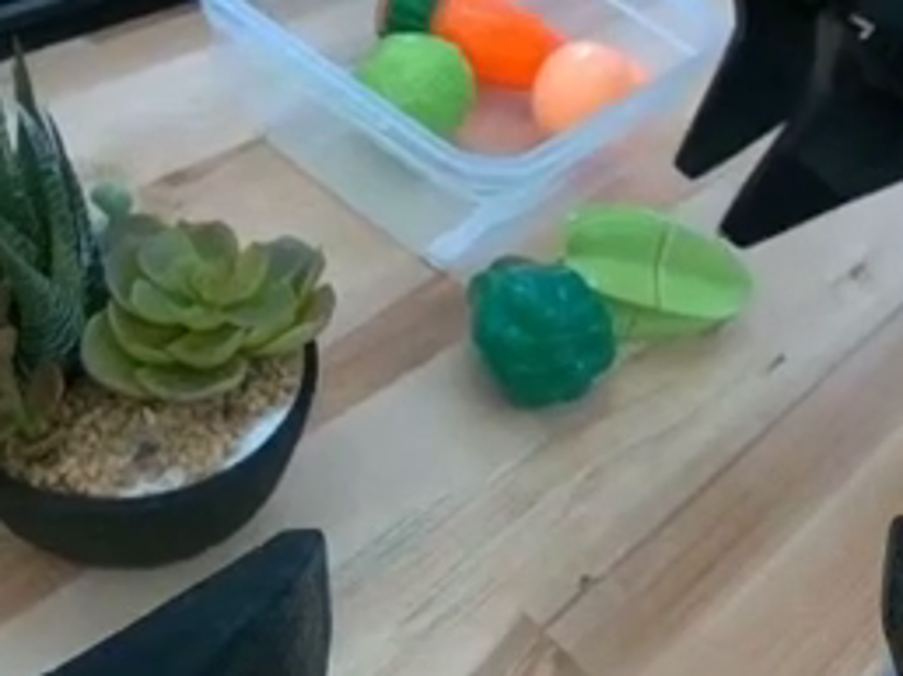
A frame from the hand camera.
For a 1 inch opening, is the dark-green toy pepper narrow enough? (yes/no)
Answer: no
